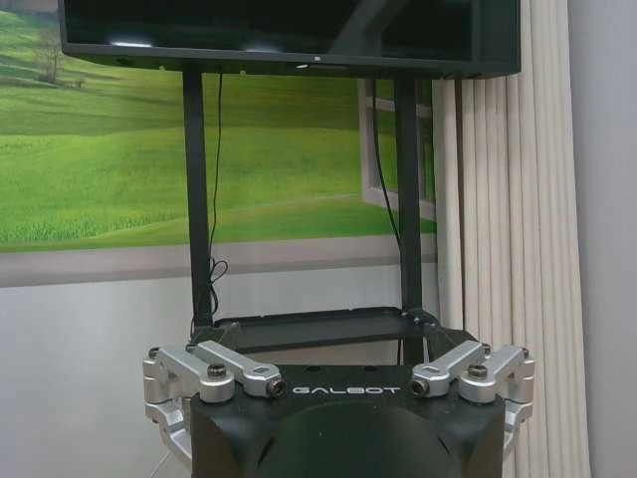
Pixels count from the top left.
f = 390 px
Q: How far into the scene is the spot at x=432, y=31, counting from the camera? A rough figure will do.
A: Roughly 33 in.
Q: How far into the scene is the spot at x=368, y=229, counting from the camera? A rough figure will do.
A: Roughly 42 in.
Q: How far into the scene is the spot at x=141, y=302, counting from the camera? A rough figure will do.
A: Roughly 39 in.
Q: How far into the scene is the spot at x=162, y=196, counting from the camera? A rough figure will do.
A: Roughly 39 in.
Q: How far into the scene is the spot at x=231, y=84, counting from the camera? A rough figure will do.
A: Roughly 40 in.
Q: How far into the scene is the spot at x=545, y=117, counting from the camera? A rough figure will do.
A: Roughly 39 in.
